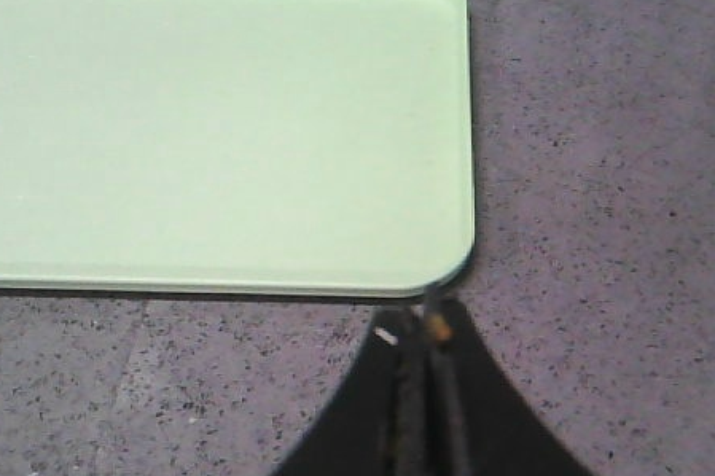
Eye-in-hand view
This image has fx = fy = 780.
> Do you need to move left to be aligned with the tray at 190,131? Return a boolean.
true
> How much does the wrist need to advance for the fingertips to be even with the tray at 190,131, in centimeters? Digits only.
29
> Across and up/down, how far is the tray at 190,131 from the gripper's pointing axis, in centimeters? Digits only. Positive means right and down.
[-12, 6]
